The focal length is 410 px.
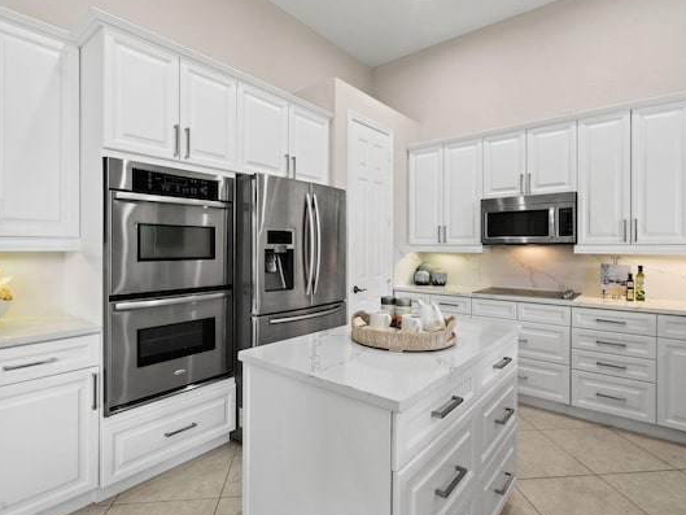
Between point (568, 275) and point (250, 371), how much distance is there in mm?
3245

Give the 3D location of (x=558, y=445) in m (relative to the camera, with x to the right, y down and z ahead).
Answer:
(1.43, 1.25, 2.73)

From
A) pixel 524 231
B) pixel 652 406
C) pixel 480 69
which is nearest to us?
pixel 652 406

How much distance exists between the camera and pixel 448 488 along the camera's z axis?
132 centimetres

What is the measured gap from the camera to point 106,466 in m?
2.06

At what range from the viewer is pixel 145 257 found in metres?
2.21

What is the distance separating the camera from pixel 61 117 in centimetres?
218

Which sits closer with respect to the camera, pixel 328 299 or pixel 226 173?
pixel 226 173

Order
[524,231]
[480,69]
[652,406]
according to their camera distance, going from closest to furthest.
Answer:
[652,406]
[524,231]
[480,69]

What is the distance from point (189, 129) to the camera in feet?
7.96

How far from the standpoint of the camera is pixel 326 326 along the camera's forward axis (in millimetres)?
3175

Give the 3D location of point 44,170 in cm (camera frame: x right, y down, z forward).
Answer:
(-157, -46, 213)

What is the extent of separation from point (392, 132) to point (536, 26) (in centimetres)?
162

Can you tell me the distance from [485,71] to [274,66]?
2.13 m

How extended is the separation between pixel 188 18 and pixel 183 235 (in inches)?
70.7

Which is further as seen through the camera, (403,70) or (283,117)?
(403,70)

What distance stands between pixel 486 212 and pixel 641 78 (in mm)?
1566

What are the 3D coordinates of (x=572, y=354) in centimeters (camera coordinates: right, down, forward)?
(176, 75, 315)

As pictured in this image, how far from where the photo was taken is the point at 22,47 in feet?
6.73

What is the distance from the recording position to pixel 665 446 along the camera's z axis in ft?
8.94

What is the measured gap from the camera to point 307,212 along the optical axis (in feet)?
9.69

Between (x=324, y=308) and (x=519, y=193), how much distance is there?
1.97m

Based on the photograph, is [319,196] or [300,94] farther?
[300,94]
